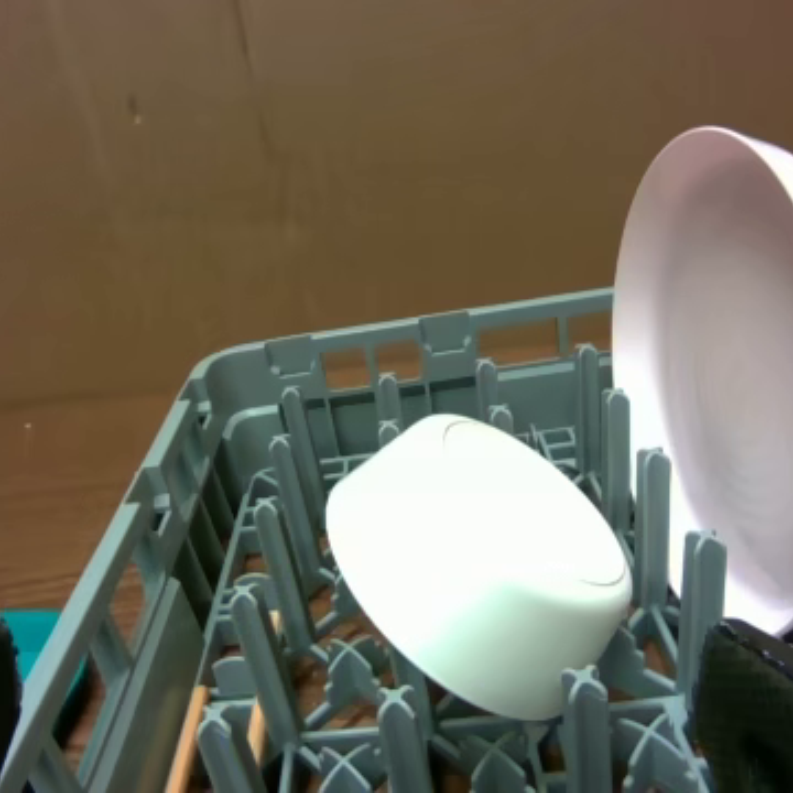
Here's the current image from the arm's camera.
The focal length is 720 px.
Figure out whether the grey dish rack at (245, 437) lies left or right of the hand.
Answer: Left.
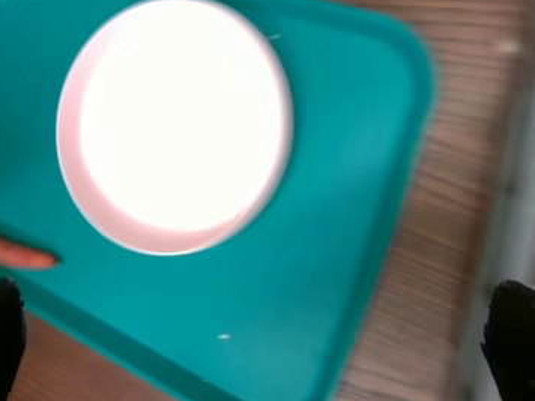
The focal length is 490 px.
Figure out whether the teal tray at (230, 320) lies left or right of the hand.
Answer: Left.
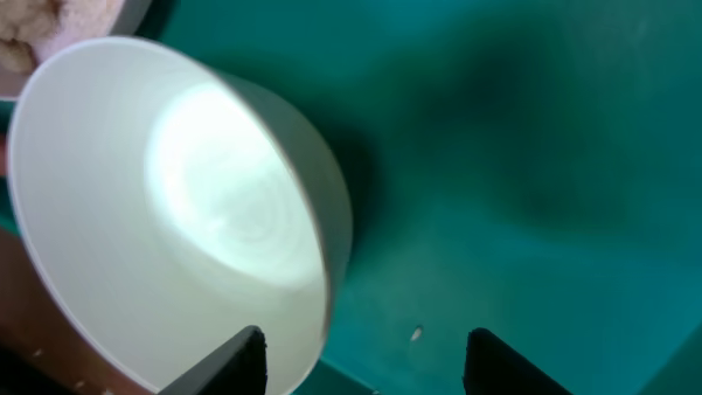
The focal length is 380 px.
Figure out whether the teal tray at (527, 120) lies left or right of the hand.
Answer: Right.
